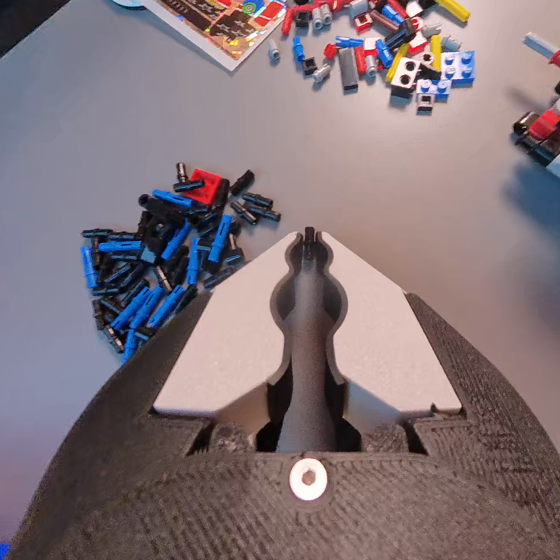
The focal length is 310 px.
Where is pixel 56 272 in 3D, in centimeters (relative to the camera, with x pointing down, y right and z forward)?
(-0.5, -12.2, 18.9)

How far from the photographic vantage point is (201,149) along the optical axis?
17.8 cm

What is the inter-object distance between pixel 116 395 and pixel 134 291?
0.107 meters

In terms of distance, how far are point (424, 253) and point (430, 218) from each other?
0.057ft

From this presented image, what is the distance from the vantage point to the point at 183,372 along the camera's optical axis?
75 millimetres

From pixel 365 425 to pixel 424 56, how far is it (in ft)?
0.571

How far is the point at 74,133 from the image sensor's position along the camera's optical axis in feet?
0.659

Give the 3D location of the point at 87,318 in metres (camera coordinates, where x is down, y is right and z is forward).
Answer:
(0.019, -0.100, 0.180)

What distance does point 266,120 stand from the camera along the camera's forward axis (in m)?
0.171

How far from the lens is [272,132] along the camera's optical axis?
16.9 cm

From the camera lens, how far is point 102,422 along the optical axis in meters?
0.067

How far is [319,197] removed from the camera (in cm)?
15.7

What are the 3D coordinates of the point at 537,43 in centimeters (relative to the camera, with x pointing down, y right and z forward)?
(-10.6, 11.6, 12.3)

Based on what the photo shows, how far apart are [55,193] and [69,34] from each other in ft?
0.368

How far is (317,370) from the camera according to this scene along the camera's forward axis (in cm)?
14.6

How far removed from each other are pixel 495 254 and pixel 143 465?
5.86 inches

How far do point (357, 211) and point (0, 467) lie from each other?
220 millimetres

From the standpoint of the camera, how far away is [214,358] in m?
0.078
